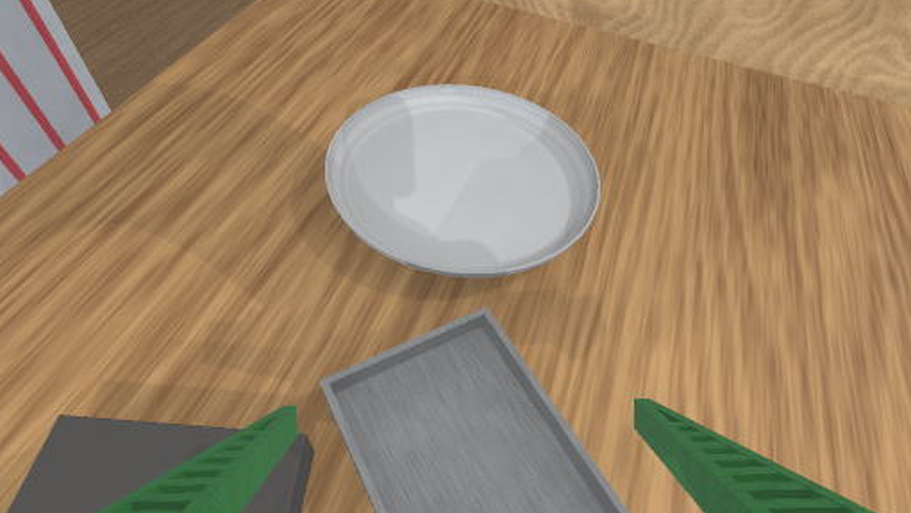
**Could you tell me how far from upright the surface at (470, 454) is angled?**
90°.

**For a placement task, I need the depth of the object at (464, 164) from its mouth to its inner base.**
9 millimeters.

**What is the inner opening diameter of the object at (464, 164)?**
134 millimeters.

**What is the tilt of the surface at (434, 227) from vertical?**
90°.

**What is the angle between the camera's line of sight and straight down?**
39°.

